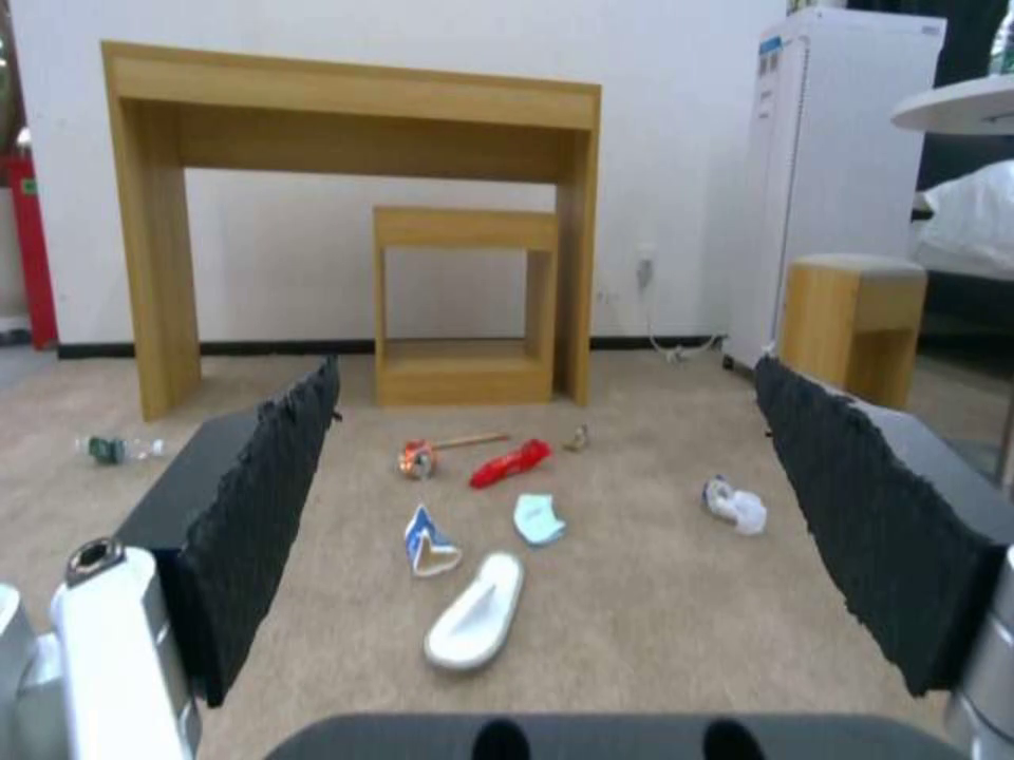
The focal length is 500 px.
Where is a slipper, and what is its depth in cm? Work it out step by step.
Position in the image: (466, 634)
Endpoints: (457, 597), (506, 635)
Size in the image = sqrt((506 - 457)**2 + (635 - 597)**2) = 62 px
True size ~ 9.5 cm
Distance = focal length * true size / size in the image = 500 * 9.5 / 62 = 76.6 cm
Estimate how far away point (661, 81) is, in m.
2.21
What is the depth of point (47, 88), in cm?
179.4
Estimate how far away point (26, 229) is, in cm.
195.9
